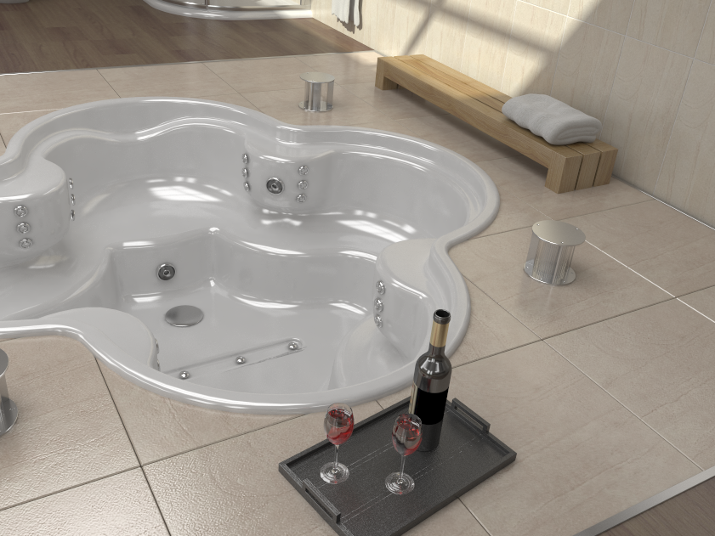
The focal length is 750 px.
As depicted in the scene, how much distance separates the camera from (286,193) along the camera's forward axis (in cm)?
294

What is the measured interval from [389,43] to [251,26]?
90 centimetres

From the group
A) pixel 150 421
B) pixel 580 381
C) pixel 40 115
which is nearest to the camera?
pixel 150 421

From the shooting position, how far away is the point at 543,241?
2103 mm

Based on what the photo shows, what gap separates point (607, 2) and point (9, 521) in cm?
252

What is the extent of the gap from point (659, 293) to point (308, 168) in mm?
1383

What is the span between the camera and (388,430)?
154 cm

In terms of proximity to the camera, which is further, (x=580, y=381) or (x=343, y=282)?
(x=343, y=282)

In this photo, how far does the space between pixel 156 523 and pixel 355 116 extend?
221 centimetres

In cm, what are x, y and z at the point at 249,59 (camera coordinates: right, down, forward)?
(-55, -106, 381)

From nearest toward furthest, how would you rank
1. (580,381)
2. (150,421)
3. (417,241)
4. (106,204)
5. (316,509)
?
(316,509), (150,421), (580,381), (417,241), (106,204)

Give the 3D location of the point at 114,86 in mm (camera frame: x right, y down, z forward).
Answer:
(-1057, -792, 3283)

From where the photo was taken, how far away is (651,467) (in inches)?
59.9

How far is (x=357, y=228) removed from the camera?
3.11 metres

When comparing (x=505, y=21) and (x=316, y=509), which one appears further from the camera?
(x=505, y=21)

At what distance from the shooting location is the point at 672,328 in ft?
6.48

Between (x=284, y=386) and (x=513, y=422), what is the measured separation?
119cm

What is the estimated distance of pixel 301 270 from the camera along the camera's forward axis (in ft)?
9.84

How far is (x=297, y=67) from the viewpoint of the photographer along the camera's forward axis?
376cm

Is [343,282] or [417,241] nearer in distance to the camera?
[417,241]

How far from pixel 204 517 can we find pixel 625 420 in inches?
36.0

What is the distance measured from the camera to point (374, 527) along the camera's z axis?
1327 millimetres

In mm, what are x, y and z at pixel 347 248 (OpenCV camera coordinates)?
(-41, -79, 3019)
